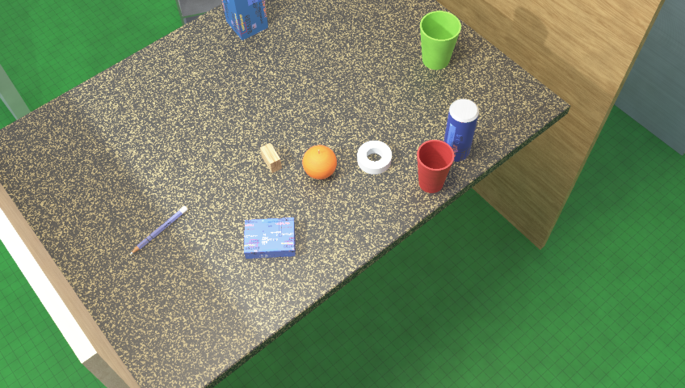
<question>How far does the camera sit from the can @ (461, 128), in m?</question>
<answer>approximately 1.28 m</answer>
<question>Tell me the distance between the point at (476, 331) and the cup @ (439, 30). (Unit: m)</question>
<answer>approximately 0.98 m</answer>
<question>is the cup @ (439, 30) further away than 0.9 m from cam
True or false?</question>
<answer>true</answer>
